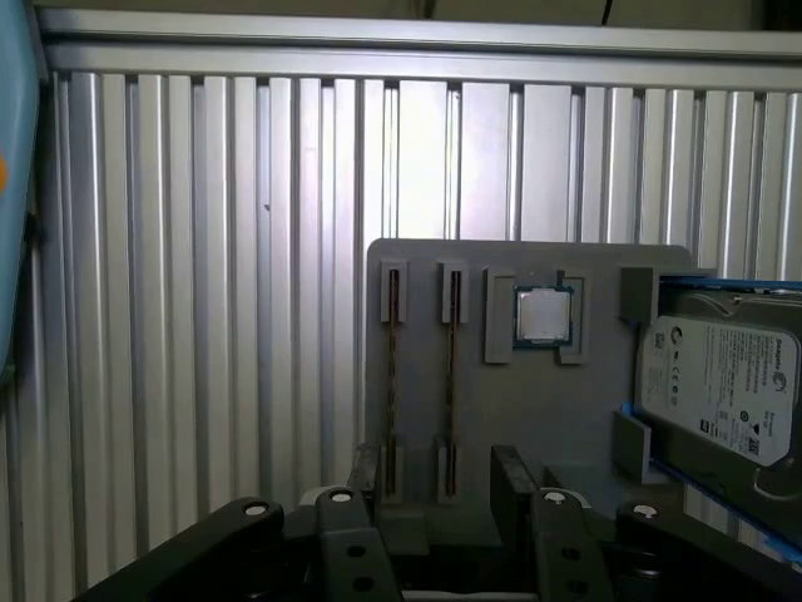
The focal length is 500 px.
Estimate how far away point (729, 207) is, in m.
0.319
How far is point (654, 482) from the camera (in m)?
0.283
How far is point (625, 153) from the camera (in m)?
0.313
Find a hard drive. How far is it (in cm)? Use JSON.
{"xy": [717, 389], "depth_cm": 24.0}
